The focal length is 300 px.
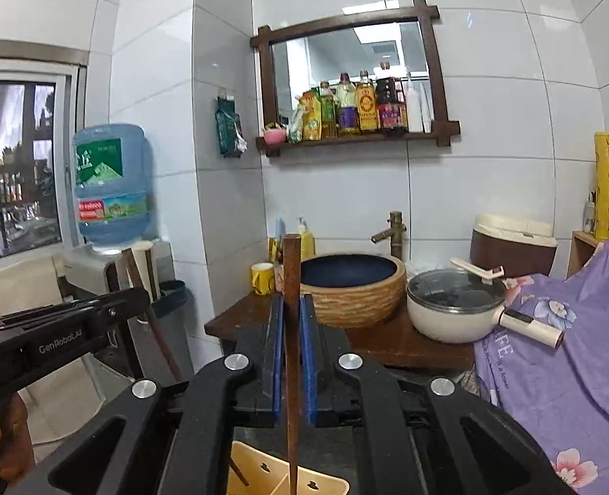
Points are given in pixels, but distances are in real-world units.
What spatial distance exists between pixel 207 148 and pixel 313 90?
0.438m

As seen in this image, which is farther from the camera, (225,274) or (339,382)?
(225,274)

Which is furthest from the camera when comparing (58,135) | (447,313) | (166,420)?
(58,135)

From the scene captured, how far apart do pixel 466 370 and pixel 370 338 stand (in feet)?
0.914

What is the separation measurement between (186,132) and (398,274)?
2.512 ft

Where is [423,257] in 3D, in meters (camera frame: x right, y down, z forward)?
(0.447, 0.043, 1.064)

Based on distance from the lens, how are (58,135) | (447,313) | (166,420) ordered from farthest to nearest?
(58,135)
(447,313)
(166,420)

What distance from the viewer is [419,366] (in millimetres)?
658

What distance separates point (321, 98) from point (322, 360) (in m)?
1.054

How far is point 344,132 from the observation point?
0.979m

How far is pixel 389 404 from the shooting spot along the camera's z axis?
6.4cm

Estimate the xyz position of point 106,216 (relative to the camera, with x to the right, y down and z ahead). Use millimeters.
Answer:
(-599, -85, 765)

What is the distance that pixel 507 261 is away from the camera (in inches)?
28.76

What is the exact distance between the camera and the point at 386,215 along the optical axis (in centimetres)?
108.1

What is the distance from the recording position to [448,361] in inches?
25.13

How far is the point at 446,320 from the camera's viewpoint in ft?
2.113

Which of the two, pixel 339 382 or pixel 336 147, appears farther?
pixel 336 147

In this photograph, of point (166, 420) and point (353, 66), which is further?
point (353, 66)

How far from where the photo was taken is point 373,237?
0.966 metres

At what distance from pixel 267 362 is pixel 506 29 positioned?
131.0 centimetres

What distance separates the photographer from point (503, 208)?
91.0 centimetres

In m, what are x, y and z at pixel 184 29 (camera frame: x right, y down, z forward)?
(-0.399, -0.726, 0.750)

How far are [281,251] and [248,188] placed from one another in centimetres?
27.5
